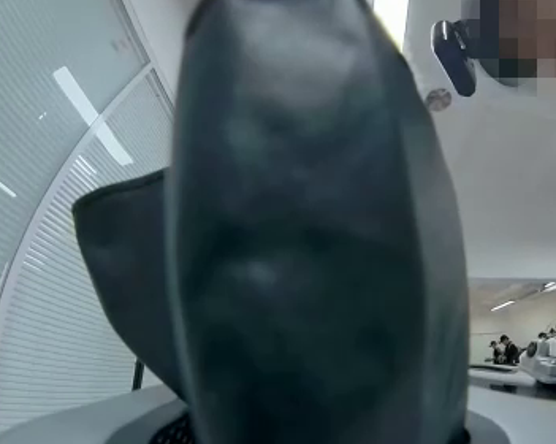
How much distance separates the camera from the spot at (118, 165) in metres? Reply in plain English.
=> The depth is 0.99 meters.
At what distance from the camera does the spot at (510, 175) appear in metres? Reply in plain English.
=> The depth is 1.73 meters.
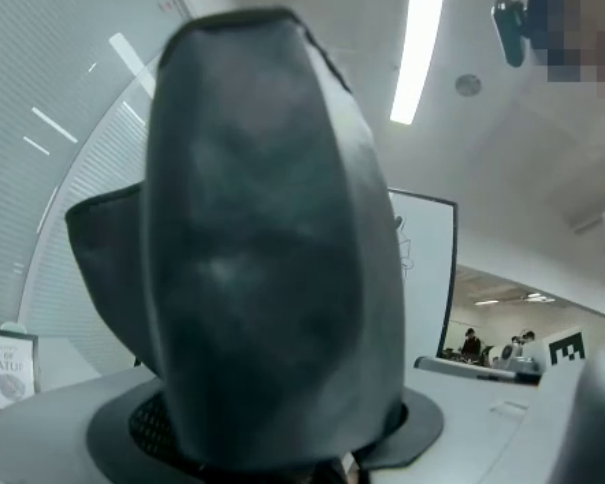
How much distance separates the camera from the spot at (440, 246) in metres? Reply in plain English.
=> The depth is 0.75 meters.
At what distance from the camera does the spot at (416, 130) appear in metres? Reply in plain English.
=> The depth is 2.38 meters.
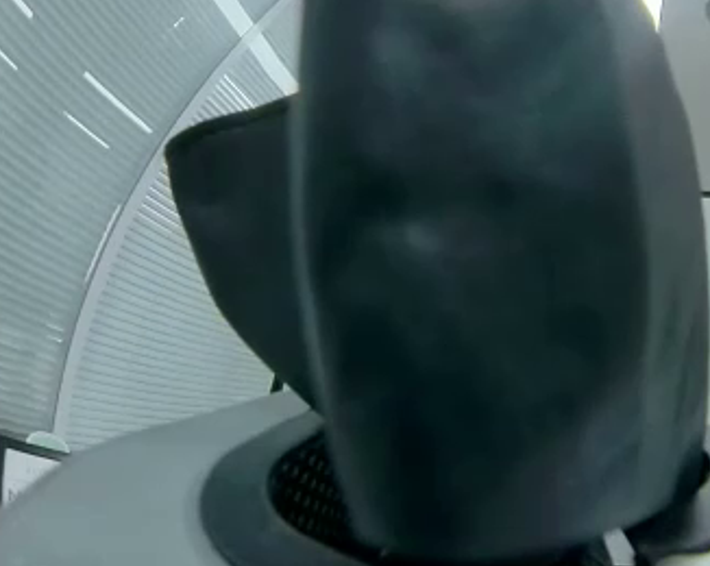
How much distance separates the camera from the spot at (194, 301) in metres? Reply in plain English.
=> The depth is 1.00 meters.
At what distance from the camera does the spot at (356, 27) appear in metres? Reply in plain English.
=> The depth is 0.04 meters.
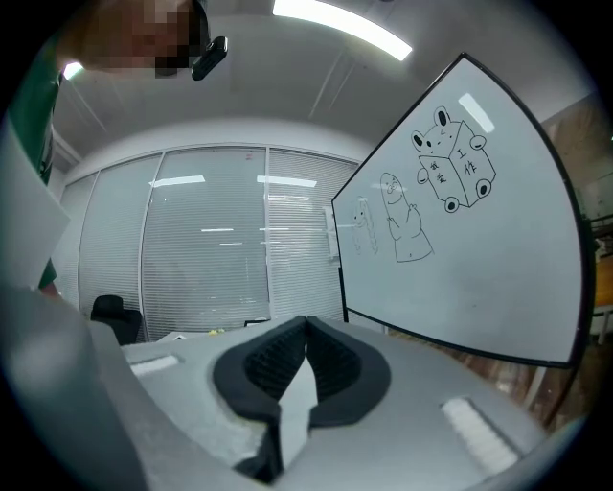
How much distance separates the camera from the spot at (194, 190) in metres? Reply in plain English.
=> The depth is 1.04 meters.
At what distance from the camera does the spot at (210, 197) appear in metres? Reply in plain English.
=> The depth is 1.07 meters.
